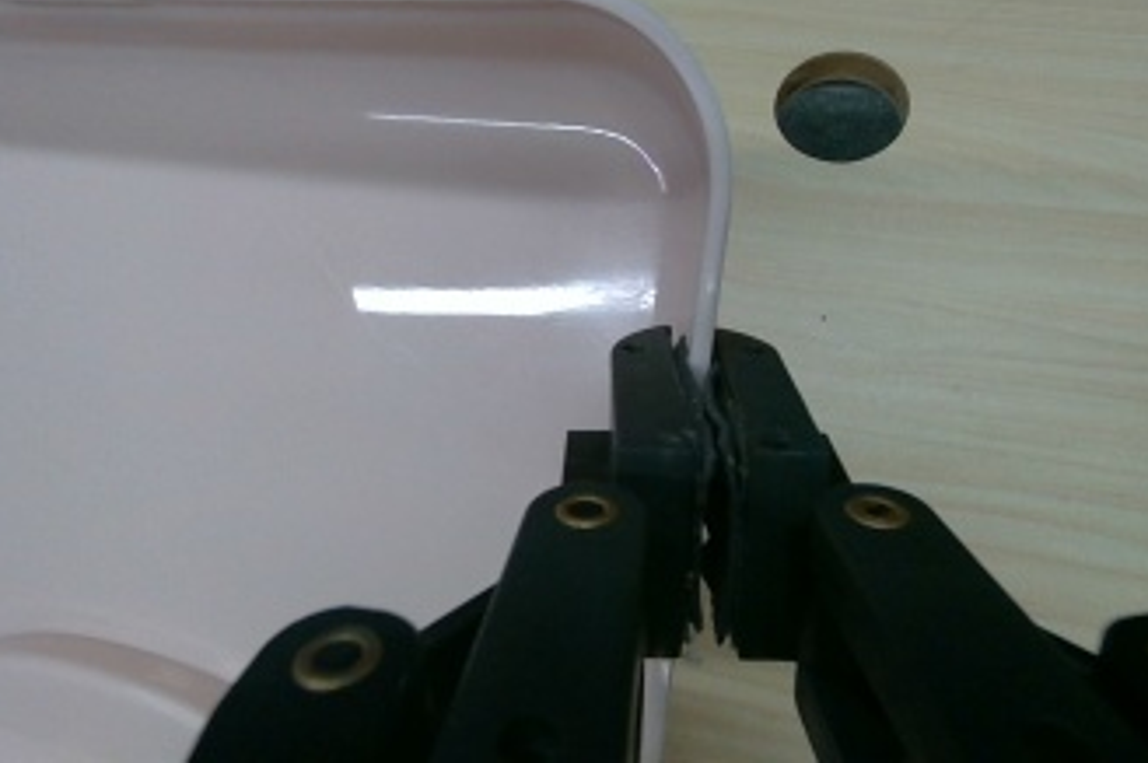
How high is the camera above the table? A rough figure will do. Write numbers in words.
two hundred fifty-seven millimetres
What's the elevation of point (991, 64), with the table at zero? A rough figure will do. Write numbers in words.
zero millimetres
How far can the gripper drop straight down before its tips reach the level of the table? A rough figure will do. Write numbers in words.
one hundred forty-eight millimetres
